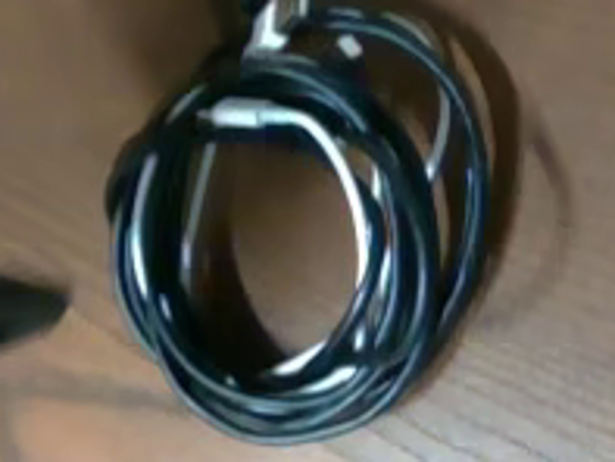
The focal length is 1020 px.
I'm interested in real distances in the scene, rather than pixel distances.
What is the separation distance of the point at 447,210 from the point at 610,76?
0.062 meters

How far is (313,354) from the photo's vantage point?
31.4 centimetres

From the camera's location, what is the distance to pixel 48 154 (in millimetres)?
393

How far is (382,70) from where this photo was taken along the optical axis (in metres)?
0.330

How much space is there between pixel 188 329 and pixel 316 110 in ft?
0.275

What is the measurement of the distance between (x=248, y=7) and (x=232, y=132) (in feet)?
0.187

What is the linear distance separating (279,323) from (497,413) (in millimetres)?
80

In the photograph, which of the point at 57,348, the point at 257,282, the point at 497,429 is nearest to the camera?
the point at 497,429

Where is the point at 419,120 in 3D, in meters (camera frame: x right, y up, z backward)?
(0.036, 0.035, -0.322)

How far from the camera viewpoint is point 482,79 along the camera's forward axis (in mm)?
317

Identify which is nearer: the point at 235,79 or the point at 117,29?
the point at 235,79

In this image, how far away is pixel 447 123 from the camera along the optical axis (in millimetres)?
314

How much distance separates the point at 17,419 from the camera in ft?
1.248

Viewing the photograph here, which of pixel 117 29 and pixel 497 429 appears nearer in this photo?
pixel 497 429

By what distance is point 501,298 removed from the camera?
11.90 inches

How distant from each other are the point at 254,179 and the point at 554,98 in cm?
10.5

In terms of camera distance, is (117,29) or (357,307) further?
(117,29)

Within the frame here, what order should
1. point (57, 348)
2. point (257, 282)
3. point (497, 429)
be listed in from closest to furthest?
point (497, 429) < point (257, 282) < point (57, 348)

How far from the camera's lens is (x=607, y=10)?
0.989 ft

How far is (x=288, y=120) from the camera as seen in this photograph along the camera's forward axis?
30.2 centimetres

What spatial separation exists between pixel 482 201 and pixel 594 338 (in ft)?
0.172

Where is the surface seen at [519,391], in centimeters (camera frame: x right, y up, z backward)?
(6.3, -4.8, -29.4)

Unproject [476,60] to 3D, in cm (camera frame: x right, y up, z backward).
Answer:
(5.3, 5.3, -31.8)
